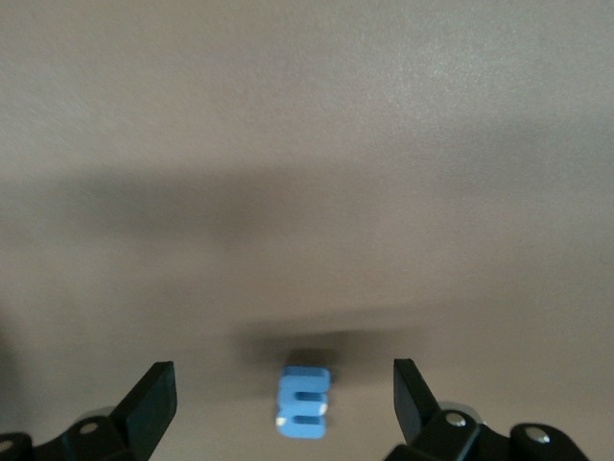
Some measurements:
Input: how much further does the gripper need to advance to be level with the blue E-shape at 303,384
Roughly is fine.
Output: Roughly 1 centimetre ahead of the tips.
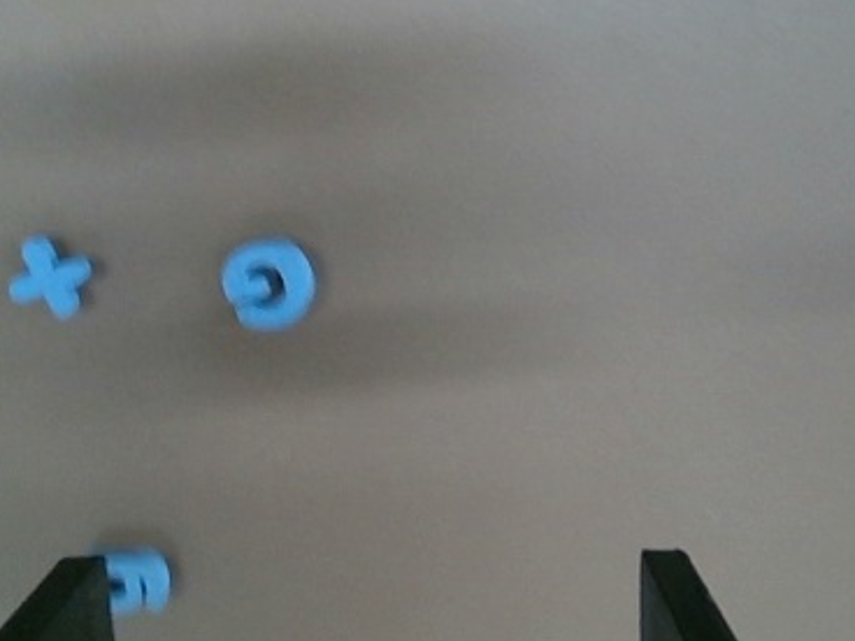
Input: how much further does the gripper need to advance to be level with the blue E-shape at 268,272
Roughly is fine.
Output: Roughly 17 centimetres ahead of the tips.
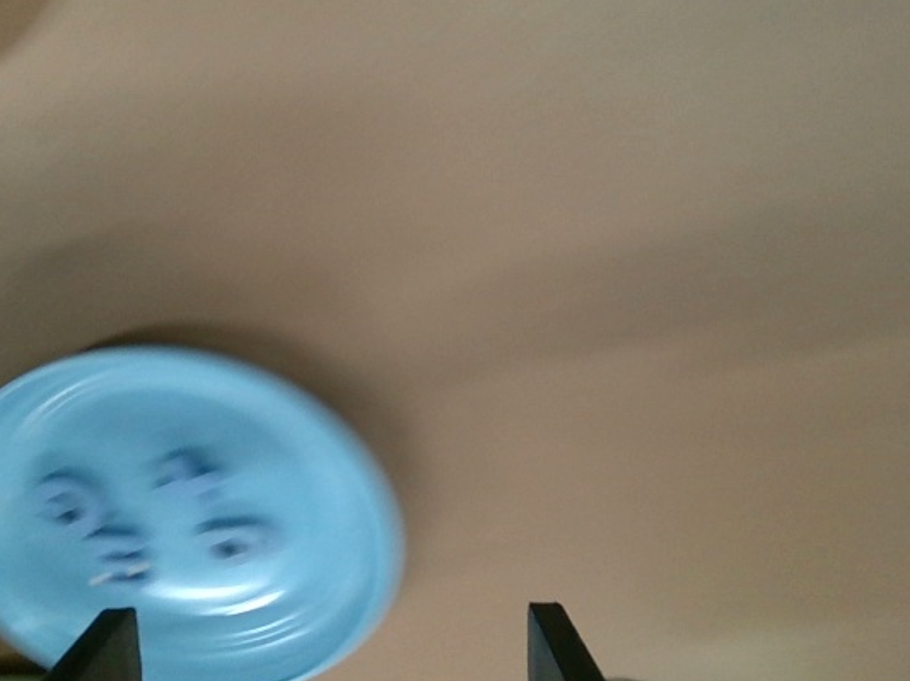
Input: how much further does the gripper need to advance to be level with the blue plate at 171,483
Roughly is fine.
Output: Roughly 13 centimetres ahead of the tips.
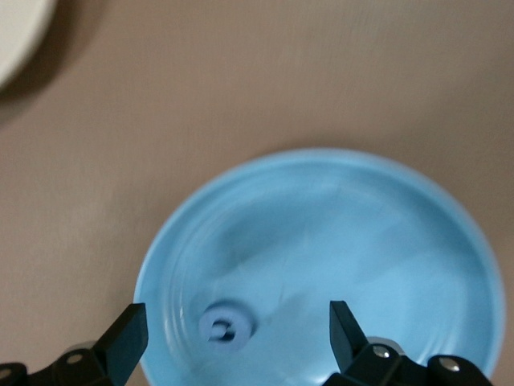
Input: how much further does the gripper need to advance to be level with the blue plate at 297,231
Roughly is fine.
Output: Roughly 2 centimetres ahead of the tips.
